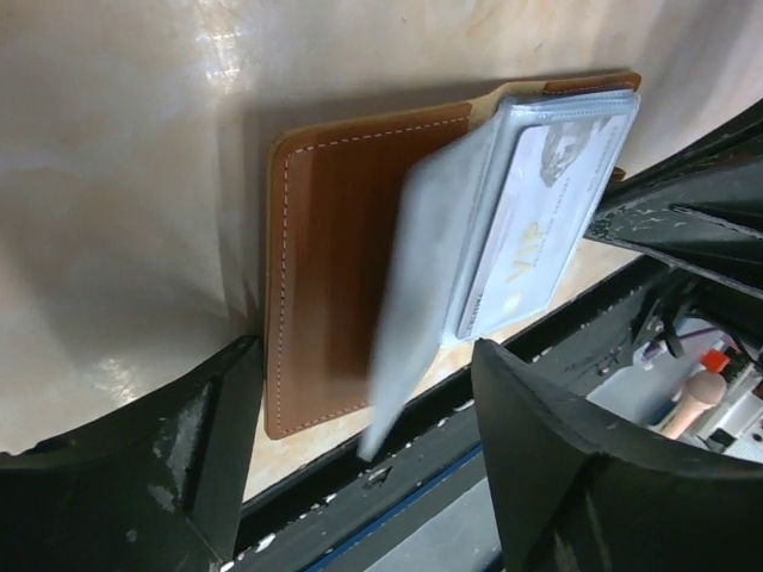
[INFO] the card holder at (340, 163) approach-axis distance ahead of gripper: 2.2 cm.
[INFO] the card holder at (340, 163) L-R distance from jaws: 0.6 cm to the left.
